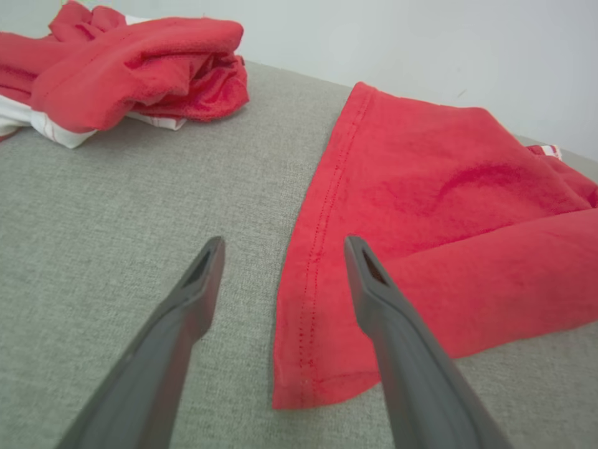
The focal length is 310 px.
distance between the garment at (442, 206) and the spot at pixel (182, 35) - 18.6cm.
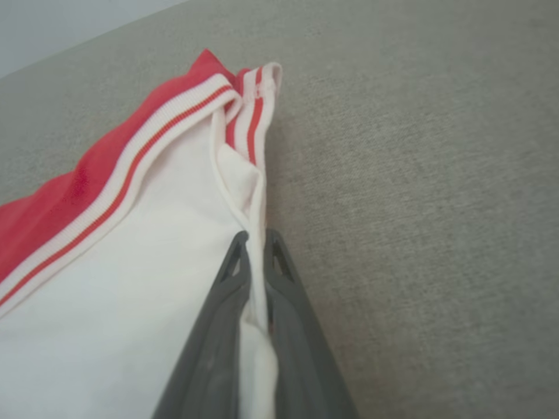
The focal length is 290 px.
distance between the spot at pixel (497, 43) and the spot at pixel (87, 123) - 22.7cm.
